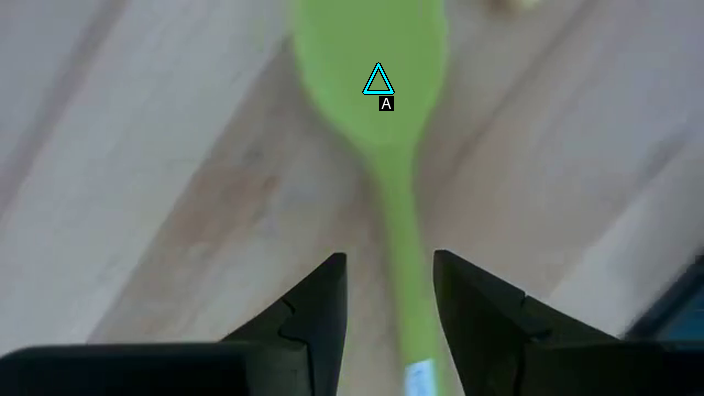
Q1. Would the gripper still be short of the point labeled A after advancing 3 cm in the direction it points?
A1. nope

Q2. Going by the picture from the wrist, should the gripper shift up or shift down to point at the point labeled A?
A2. up

